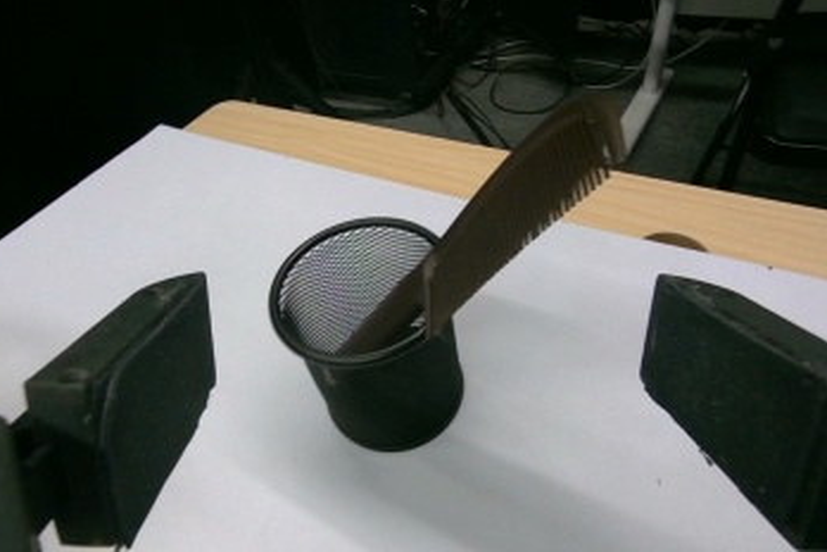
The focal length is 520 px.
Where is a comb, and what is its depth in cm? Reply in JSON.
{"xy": [552, 170], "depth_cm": 16.9}
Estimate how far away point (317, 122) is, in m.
0.59
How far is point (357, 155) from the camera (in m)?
0.53
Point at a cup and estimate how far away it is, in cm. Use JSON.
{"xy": [390, 389], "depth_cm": 24.0}
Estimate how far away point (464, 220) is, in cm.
21.8
